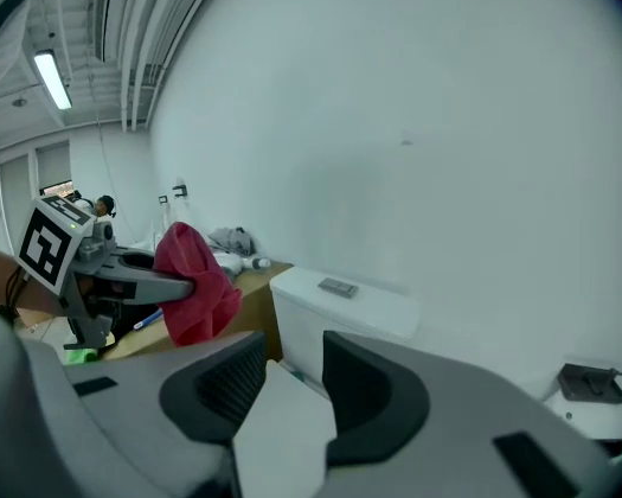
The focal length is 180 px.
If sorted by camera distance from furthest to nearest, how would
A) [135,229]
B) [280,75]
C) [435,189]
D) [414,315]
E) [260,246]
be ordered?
[135,229] → [260,246] → [280,75] → [435,189] → [414,315]

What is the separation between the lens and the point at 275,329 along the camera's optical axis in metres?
0.69

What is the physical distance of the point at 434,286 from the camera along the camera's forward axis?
0.43m

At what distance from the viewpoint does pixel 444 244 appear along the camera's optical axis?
382 millimetres

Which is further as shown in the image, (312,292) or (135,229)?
(135,229)

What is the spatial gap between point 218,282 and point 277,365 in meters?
0.49

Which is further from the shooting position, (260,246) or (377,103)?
(260,246)

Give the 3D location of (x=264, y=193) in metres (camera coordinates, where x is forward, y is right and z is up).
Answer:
(0.718, -0.194, 0.234)

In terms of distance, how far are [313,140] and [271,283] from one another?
17.76 inches

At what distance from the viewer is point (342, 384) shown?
0.09 m

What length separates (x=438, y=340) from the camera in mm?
448

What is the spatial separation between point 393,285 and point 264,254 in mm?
585

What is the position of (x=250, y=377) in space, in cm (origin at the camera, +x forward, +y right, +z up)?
(7.9, -3.0, -6.8)

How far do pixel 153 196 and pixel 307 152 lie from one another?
12.351 ft

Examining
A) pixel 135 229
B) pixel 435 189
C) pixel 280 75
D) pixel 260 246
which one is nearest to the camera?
pixel 435 189

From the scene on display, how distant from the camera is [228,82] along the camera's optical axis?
2.109 ft

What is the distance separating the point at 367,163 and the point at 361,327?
15.42 inches

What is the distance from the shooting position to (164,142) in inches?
64.16

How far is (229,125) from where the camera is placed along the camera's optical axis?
28.92 inches

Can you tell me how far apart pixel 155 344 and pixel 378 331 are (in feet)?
1.76

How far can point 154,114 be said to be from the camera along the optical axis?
70.92 inches

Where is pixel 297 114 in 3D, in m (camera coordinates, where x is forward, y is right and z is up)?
(0.499, -0.034, 0.442)

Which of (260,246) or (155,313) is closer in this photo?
(155,313)
